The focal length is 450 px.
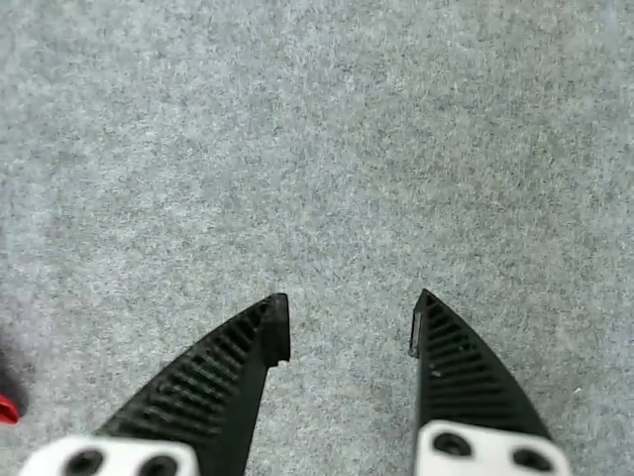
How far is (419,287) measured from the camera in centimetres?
22.4

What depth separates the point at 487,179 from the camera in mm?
222

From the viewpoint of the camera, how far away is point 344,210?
0.223 meters

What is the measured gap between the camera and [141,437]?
7.8cm

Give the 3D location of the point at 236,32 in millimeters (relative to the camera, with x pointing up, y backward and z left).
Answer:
(98, -221, 34)

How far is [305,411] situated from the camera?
0.745 ft

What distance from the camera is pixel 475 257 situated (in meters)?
0.224

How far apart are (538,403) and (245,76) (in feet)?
0.717

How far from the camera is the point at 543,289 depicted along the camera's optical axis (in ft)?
0.736

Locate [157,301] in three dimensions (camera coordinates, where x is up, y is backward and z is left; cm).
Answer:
(-3.5, -22.6, 7.4)

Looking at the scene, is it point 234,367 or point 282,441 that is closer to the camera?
point 234,367

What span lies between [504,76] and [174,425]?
0.215m

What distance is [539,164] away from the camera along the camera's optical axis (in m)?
0.222

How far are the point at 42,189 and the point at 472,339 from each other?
0.211 metres

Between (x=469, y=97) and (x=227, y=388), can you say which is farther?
(x=469, y=97)

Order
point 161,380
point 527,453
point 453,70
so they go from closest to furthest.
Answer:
point 527,453, point 161,380, point 453,70

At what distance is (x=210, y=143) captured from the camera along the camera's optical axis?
0.730ft

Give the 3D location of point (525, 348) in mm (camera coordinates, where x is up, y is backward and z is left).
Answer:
(-58, -225, -110)

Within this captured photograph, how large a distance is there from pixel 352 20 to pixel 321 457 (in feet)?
0.715

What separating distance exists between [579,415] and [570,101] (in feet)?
0.512

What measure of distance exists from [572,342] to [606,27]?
156mm

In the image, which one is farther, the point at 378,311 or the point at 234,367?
the point at 378,311

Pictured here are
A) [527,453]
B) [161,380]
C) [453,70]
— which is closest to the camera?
[527,453]
